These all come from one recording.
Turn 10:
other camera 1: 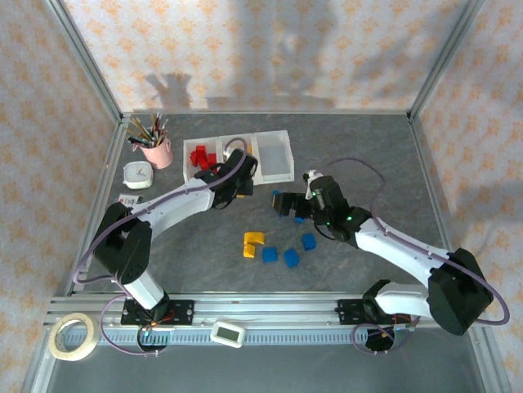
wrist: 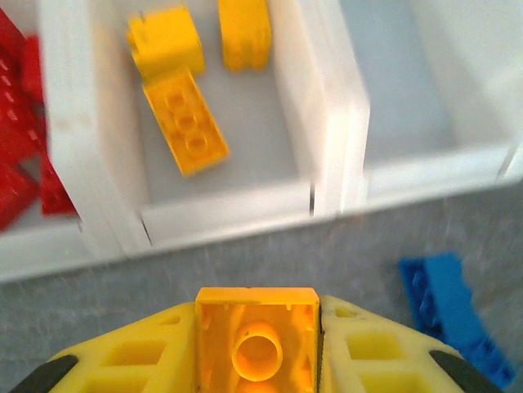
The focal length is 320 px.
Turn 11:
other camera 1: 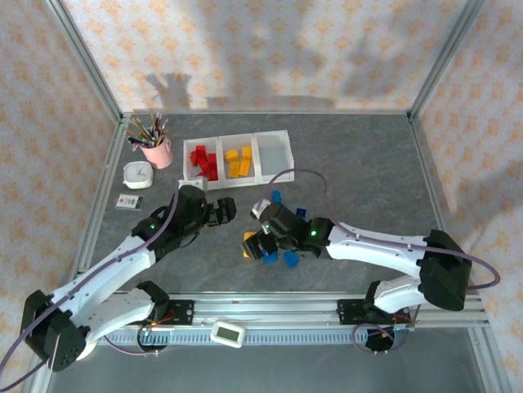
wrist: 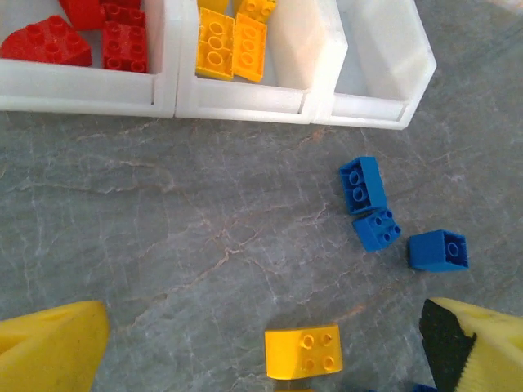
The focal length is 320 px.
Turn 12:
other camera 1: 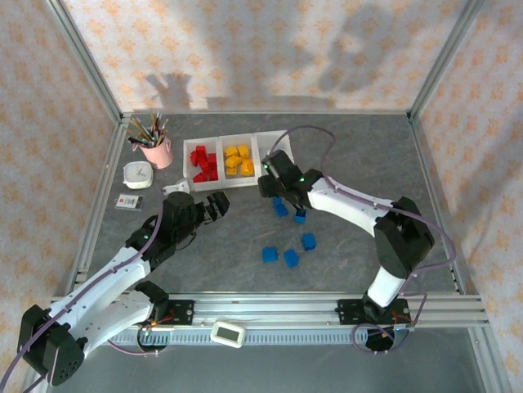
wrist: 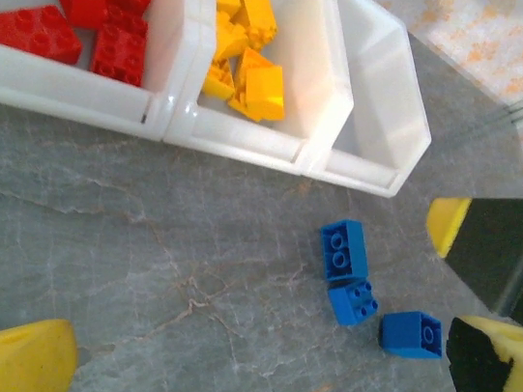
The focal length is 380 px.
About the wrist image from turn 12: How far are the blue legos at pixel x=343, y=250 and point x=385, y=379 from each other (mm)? 124 mm
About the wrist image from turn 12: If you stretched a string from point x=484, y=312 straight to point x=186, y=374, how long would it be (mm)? 405 mm
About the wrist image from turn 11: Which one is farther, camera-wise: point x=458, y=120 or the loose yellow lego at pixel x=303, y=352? Point x=458, y=120
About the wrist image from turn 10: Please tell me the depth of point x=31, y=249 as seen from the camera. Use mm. 160 mm
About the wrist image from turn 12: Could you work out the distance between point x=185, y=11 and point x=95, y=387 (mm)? 218 mm
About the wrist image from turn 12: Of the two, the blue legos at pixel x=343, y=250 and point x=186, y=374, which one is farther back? The blue legos at pixel x=343, y=250
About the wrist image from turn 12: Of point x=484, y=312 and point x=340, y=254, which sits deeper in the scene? Point x=484, y=312
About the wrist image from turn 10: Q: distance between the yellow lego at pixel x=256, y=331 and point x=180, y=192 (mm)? 146 mm
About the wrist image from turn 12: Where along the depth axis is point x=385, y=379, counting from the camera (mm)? 337 mm
